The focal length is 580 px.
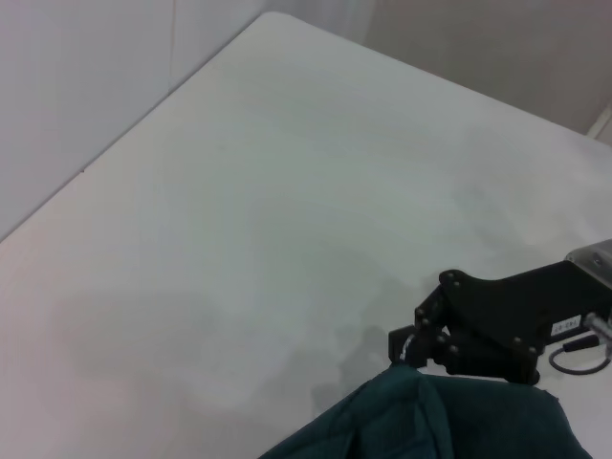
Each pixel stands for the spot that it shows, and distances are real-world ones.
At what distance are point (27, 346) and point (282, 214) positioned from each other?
223mm

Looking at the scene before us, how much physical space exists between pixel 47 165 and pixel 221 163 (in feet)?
0.50

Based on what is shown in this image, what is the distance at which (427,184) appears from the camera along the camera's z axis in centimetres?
57.7

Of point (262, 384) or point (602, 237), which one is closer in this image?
point (262, 384)

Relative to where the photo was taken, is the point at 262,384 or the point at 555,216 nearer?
the point at 262,384

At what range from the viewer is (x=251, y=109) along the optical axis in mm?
592

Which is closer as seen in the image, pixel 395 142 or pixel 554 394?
pixel 554 394

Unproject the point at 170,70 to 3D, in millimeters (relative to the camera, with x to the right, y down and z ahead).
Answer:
(-120, -151, 544)

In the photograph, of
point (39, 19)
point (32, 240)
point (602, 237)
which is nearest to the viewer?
point (39, 19)

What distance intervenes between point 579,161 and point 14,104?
0.58 m

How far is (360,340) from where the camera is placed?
0.43 meters

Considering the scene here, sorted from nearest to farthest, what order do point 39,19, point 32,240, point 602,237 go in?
point 39,19, point 32,240, point 602,237

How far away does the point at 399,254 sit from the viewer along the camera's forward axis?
0.50m

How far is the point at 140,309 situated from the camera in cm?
40.7

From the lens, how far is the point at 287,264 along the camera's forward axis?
465mm

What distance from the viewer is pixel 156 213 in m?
0.47

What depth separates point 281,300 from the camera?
1.442 feet

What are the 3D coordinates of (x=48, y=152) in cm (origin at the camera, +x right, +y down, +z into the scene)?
(-17.9, -5.7, 41.7)

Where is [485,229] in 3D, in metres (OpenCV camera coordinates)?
(0.174, -0.002, 0.551)

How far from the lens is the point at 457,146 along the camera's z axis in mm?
634

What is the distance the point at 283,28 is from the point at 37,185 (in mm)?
397

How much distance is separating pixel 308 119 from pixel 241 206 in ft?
0.51

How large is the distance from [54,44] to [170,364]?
0.709 ft
